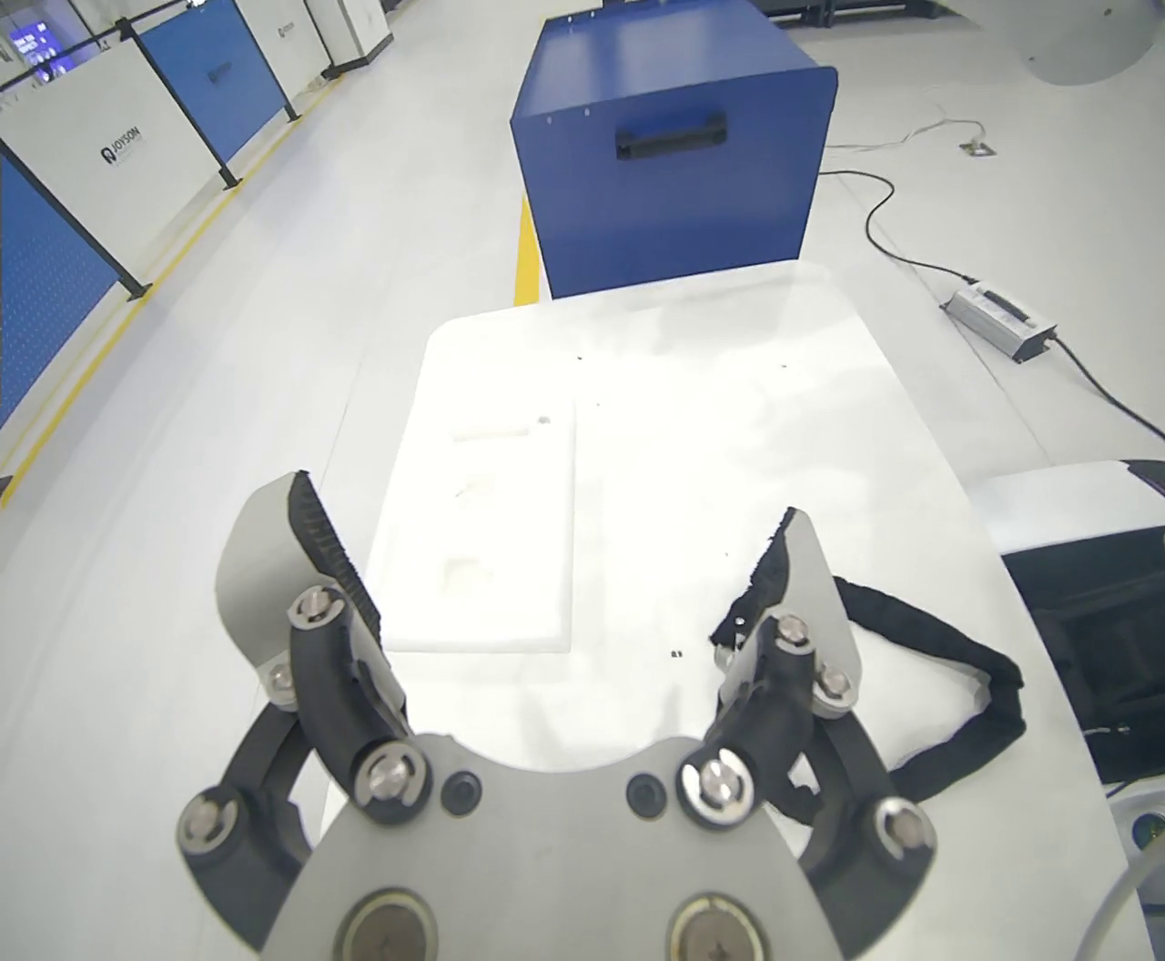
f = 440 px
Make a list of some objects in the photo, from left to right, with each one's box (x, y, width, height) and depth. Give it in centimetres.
blue partition panel: [142, 0, 142, 160]; 297.3 cm
blue metal box: [511, 0, 325, 297]; 53.5 cm
black fabric strap: [711, 565, 315, 259]; 27.7 cm
silver power adapter: [944, 281, 112, 82]; 113.5 cm

